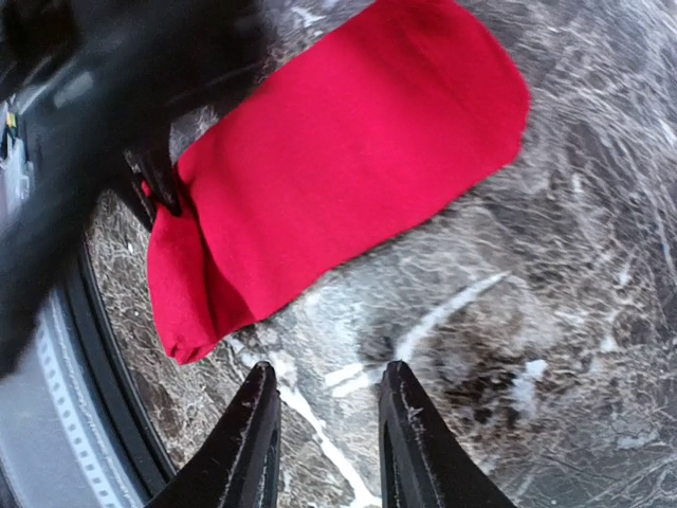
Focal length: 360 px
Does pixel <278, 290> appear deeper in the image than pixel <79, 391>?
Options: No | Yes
No
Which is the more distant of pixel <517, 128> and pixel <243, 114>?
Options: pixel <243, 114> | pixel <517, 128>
pixel <243, 114>
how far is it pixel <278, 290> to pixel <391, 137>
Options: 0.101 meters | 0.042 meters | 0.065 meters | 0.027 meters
0.065 meters
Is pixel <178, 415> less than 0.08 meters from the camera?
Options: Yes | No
No
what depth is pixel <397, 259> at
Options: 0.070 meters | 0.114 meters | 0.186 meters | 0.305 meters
0.114 meters
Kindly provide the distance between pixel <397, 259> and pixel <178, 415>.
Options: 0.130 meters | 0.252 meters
0.130 meters
